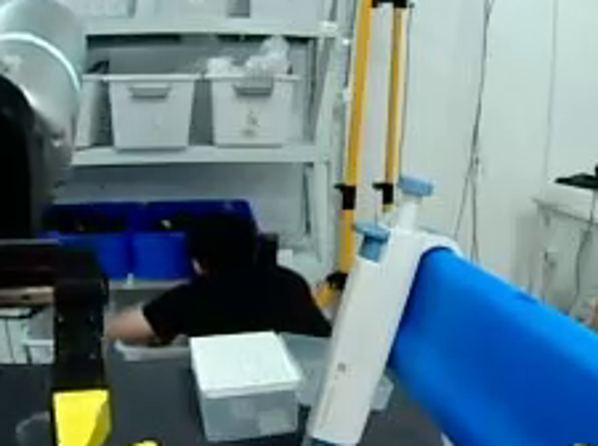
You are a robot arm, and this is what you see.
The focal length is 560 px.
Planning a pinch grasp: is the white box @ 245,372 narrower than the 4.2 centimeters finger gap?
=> no
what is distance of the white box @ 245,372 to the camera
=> approximately 567 millimeters
